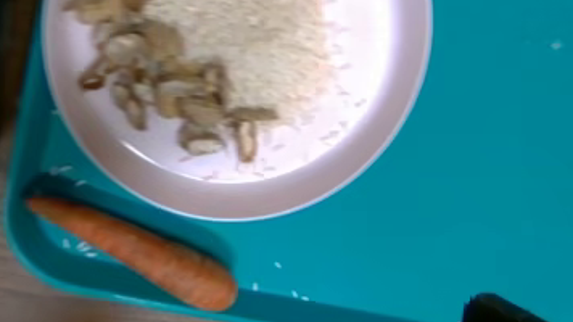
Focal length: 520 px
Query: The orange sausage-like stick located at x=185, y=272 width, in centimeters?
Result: It's about 2.1 cm across.
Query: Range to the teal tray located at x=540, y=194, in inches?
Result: Approximately 12.6 in.
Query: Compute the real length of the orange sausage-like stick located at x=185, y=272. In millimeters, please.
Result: 122 mm, roughly.
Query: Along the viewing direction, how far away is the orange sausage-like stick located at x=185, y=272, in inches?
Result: Looks like 11.2 in.
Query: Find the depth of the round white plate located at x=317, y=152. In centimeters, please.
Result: Close to 29.1 cm.
